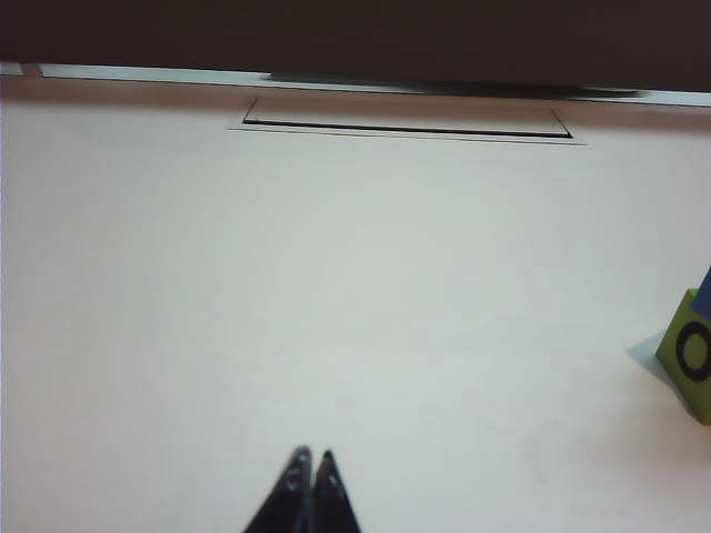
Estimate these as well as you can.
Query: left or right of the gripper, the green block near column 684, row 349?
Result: right
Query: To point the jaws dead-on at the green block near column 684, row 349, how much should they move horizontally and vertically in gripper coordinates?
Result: right 17.9 centimetres / down 9.1 centimetres
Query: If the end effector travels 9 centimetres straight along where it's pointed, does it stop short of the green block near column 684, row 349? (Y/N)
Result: Y
